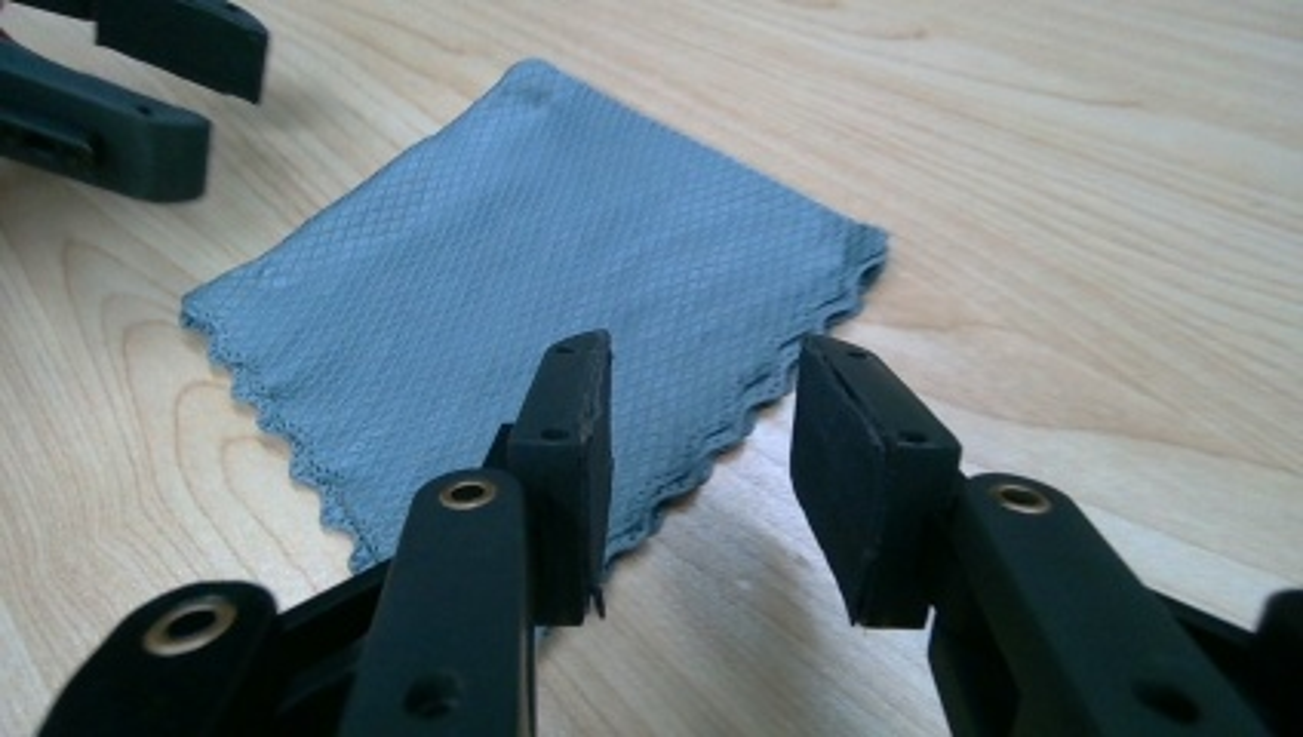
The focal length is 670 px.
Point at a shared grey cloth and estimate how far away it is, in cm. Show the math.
Position in the image: (557, 222)
Edge pixels: (315, 486), (761, 175)
Size in pixels = sqrt((761 - 315)^2 + (486 - 175)^2) = 544 px
Physical size ≈ 12.5 cm
Distance from the camera = focal length * physical size / size in pixels = 670 * 12.5 / 544 = 15.4 cm
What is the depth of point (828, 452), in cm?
8.3
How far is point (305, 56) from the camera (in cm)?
23.4
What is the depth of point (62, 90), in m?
0.13
